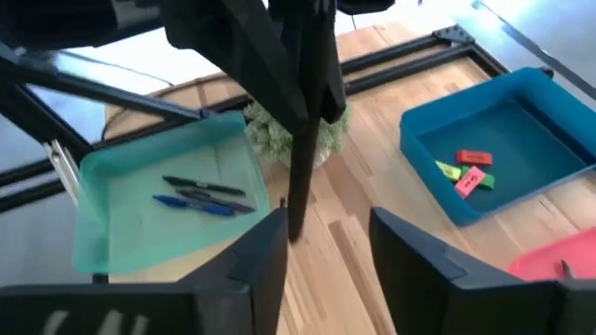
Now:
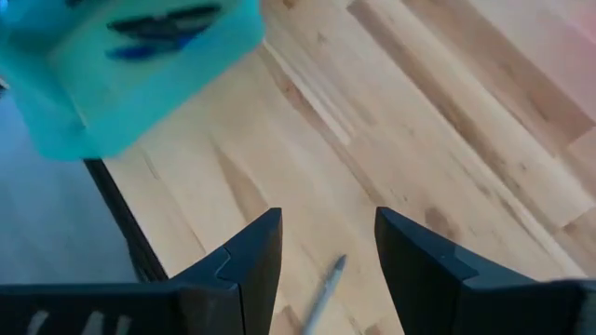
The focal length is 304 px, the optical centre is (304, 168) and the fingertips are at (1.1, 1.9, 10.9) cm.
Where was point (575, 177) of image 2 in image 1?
out of view
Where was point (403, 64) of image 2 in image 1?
[355, 280]
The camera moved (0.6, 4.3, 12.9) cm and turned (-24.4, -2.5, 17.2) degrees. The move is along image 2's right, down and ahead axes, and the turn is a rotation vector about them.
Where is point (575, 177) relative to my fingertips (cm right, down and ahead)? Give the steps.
In image 1: out of view, so can't triangulate
Depth ≈ 25.0 cm
Right of the camera ≈ 22.6 cm
Down from the camera ≈ 0.8 cm
Offset = (right, down, depth) − fingertips = (22.6, 0.8, 25.0) − (1.1, 1.9, 10.9) = (21.5, -1.1, 14.1) cm
Is that point where the fingertips would close? no
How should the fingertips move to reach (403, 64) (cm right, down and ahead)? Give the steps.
In image 1: (355, 280)
Lens distortion: small
With the camera's turn undone = (355, 280) rotated by (24.4, 2.5, -17.2) degrees = (377, 127)
Shift in y = 127 − 64 = 63 px
Pixels from centre = 127 − 168 = -41 px
Depth = (focal length × move down − pixels from centre × move ahead) / shift = (304 × 4.3 − (-41) × 12.9) / 63 = (1307.2 − (-528.9)) / 63 = 1836.1 / 63 = 29.1 cm
Right of the camera = (x − centre x) × depth / focal length = (403 − 304) × 29.1 / 304 = 9.5 cm
Down from the camera = (y − centre y) × depth / focal length = (64 − 168) × 29.1 / 304 = -10.0 cm
Offset = (right, down, depth) − fingertips = (9.5, -10.0, 29.1) − (1.1, 1.9, 10.9) = (8.4, -11.9, 18.2) cm
Is that point where the fingertips would close? no
